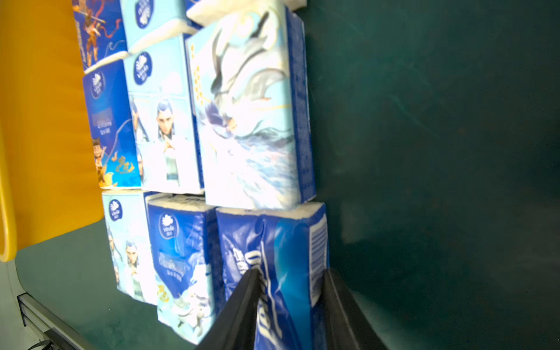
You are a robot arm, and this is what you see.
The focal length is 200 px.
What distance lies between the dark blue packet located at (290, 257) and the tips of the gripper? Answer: 2.7 cm.
